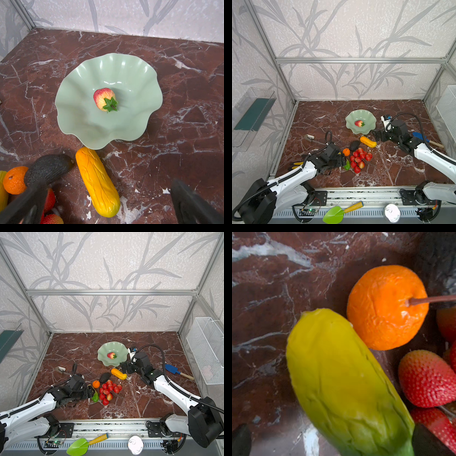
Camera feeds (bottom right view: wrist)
**Question:** I'm wondering how far the yellow-green fruit at column 339, row 382 is from the point at column 390, row 356.
**Answer:** 8 centimetres

**Question:** what depth is the yellow-green fruit at column 339, row 382 at
**Answer:** 9 centimetres

**Question:** Let me know the depth of the point at column 327, row 399.
**Answer:** 9 centimetres

**Question:** What is the range offset of the point at column 268, row 452 behind the point at column 302, row 336?
**Answer:** 3 centimetres

**Question:** Depth reading at the point at column 441, row 335?
**Answer:** 17 centimetres

**Question:** The point at column 290, row 289 and the point at column 390, row 356: how much farther off is the second one?
**Answer:** 4 centimetres

**Question:** Estimate how far from the lens the point at column 421, row 371 is.
**Answer:** 13 centimetres

**Question:** Judging from the image, how far is the point at column 302, row 336 from the point at column 268, row 452?
**Answer:** 8 centimetres

